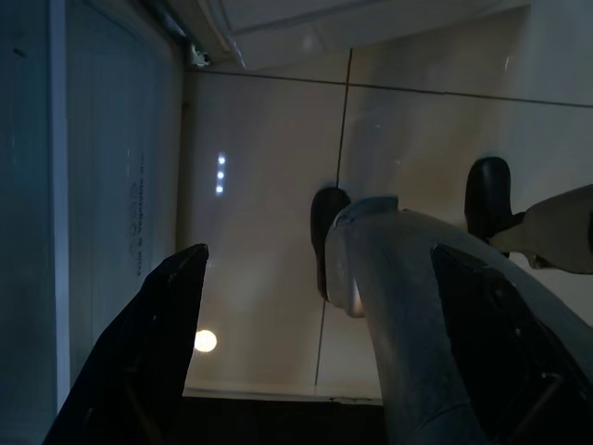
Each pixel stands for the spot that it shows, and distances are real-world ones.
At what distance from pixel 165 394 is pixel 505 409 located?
7.1cm

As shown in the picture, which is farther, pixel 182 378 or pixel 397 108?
pixel 397 108

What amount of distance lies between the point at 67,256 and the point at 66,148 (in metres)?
0.080

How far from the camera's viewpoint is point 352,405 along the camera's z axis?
0.688 m

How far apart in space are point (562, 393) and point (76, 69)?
31.2cm

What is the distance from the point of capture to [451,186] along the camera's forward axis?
60.3 centimetres

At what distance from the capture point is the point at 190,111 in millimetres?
553

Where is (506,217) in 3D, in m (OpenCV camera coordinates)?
(0.328, -0.009, 0.576)

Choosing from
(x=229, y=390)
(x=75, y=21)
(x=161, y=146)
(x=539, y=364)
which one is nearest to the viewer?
(x=539, y=364)

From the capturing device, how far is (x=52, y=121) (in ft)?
0.829

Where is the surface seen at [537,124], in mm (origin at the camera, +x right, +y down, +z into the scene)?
(381, -155, 580)

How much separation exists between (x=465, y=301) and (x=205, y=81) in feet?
1.769

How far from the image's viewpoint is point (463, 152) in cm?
58.8

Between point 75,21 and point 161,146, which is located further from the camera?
point 161,146

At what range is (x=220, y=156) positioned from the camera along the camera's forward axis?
57.7 centimetres

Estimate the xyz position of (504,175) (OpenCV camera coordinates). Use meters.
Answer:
(0.330, -0.075, 0.585)

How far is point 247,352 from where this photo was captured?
0.667m

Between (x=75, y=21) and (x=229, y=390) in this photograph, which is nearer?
(x=75, y=21)

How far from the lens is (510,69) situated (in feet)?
1.846

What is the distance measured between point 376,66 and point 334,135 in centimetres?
12.0

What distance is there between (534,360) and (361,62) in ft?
1.852

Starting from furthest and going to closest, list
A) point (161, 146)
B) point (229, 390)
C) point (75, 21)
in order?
1. point (229, 390)
2. point (161, 146)
3. point (75, 21)

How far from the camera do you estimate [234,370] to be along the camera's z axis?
67.4 cm
